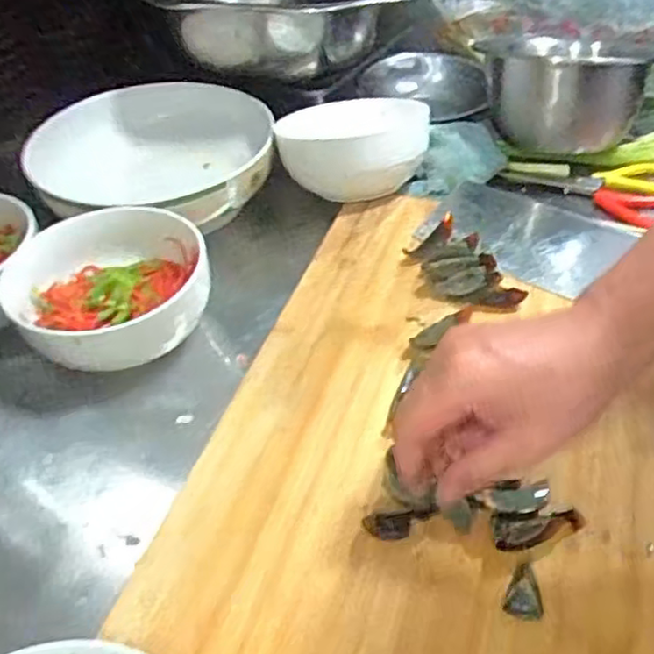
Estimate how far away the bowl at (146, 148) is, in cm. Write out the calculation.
Opposite edges: (26, 140), (271, 167)
Actual size ≈ 24.8 cm
Apparent size = √((271 - 26)² + (167 - 140)²) = 246 px
Focal length ≈ 670 px
Distance from the camera = focal length × actual size / apparent size = 670 × 24.8 / 246 = 67.5 cm
